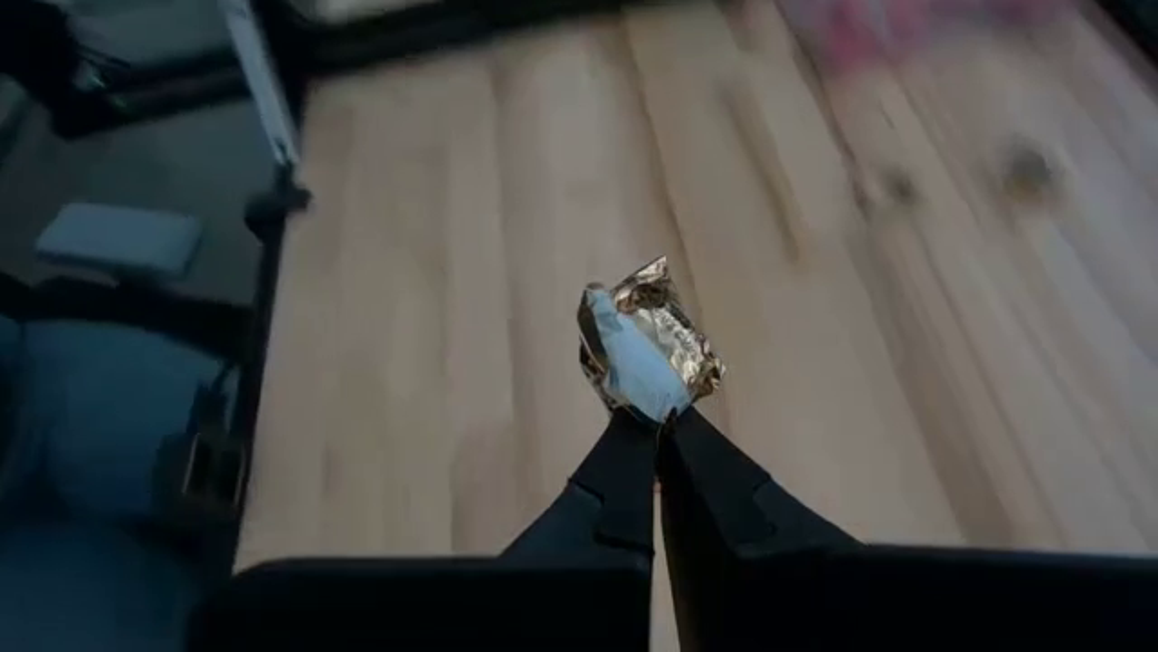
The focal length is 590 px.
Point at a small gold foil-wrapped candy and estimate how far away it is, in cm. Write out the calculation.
Position in the image: (654, 368)
Opposite edges: (587, 374), (688, 320)
Size in the image = sqrt((688 - 587)^2 + (374 - 320)^2) = 115 px
Physical size: about 2.1 cm
Distance from the camera = focal length * physical size / size in the image = 590 * 2.1 / 115 = 10.8 cm
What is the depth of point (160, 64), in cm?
63.4
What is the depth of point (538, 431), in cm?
39.3
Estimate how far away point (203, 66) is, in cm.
62.5
